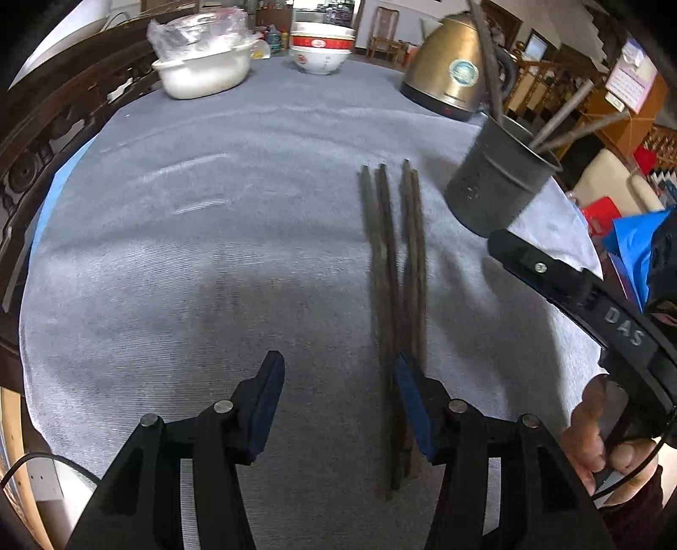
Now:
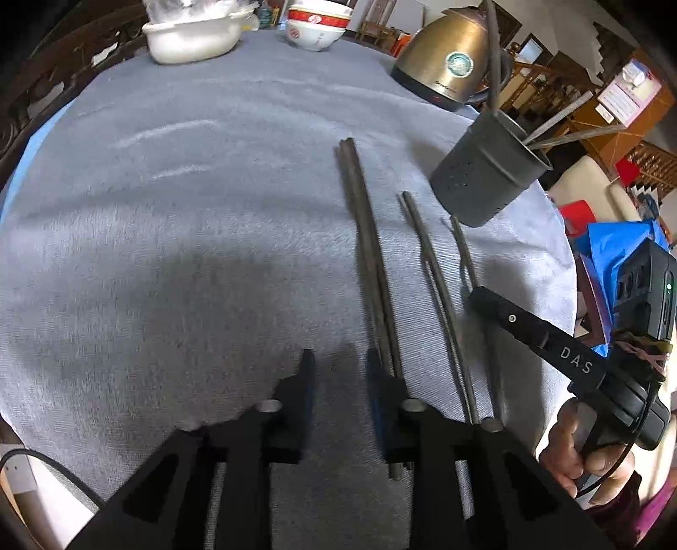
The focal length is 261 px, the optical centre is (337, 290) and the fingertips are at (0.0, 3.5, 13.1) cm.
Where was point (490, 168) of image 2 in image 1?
[498, 176]
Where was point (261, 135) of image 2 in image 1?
[274, 164]
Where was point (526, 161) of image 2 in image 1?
[532, 164]
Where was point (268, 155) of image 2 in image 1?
[282, 184]
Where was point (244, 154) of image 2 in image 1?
[260, 184]
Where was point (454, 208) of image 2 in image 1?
[468, 221]
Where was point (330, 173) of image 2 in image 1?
[343, 197]
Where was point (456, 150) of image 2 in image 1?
[467, 161]
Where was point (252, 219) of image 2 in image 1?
[270, 248]
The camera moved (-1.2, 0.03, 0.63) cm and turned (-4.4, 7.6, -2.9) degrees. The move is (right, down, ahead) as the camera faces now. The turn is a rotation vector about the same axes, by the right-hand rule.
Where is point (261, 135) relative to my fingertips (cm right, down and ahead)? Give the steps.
Match in image 1: (274, 164)
Lens distortion: too large to triangulate
Depth by eye ≈ 18.8 cm
Right of the camera ≈ -6.6 cm
Down from the camera ≈ -13.4 cm
Offset = (right, down, depth) - fingertips = (-6.6, -13.4, 18.8) - (0.0, 3.5, 13.1) = (-6.6, -16.9, 5.7) cm
Is that point where the fingertips would close? no
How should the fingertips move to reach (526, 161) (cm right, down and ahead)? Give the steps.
Match in image 1: (532, 164)
Lens distortion: significant, but it mostly cancels in the depth
Without the rotation = (532, 164) rotated by (4.4, -7.6, 2.9) degrees = (495, 159)
Disparity in x = 495 - 526 = -31 px
Pixels from centre = 495 - 337 = 158 px
Depth = (focal length · move right - pixels from centre · move ahead) / disparity = (261 · (-1.2) - 158 · 0.63) / (-31) = (-313.2 - 99.54) / (-31) = -412.74 / (-31) = 13.3 cm
Right of the camera ≈ 13.5 cm
Down from the camera ≈ -9.3 cm
Offset = (right, down, depth) - fingertips = (13.5, -9.3, 13.3) - (0.0, 3.5, 13.1) = (13.5, -12.8, 0.2) cm
Is that point where the fingertips would close? no
